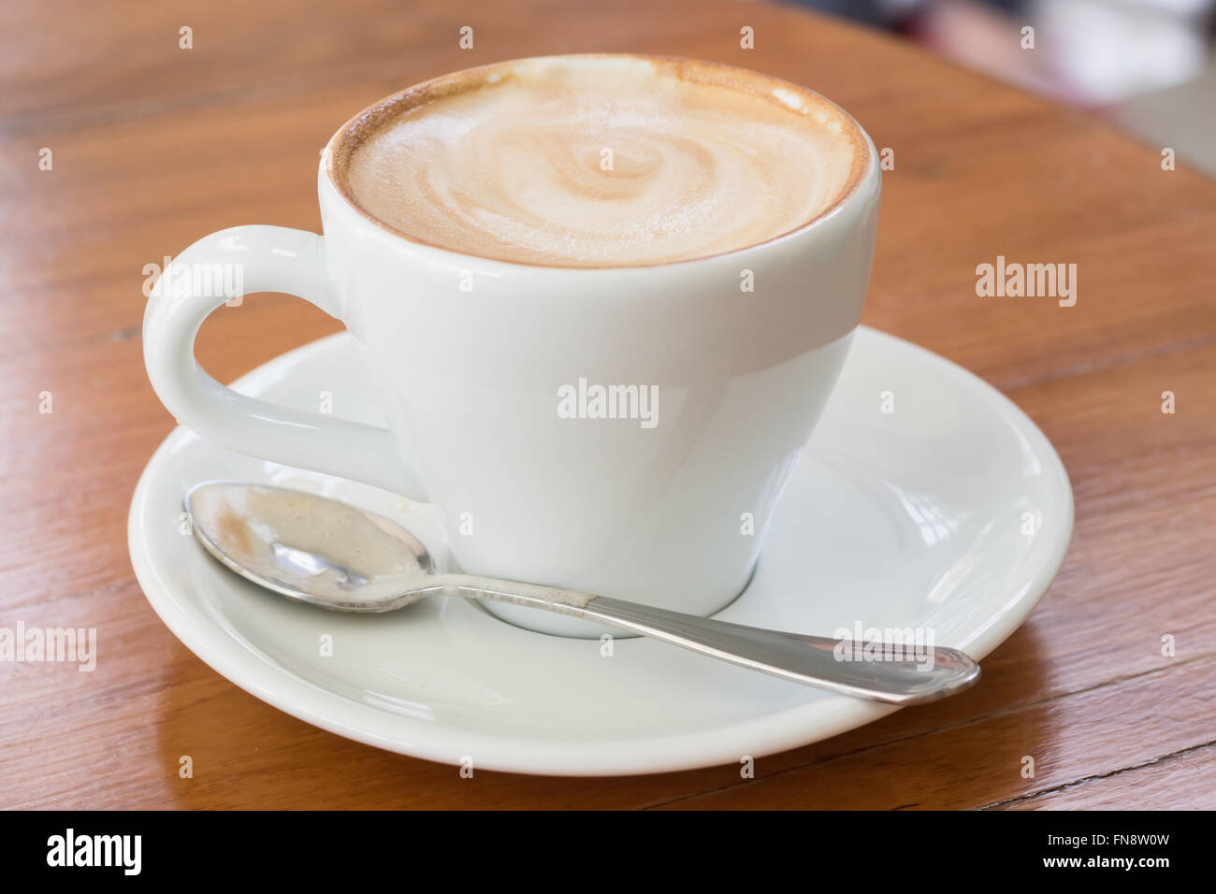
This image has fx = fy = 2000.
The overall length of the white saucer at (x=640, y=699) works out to 15 centimeters.
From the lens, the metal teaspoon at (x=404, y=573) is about 34 centimeters away.
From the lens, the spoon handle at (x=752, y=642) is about 30 centimeters away.
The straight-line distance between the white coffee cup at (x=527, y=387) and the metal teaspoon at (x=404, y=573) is 5 centimeters.
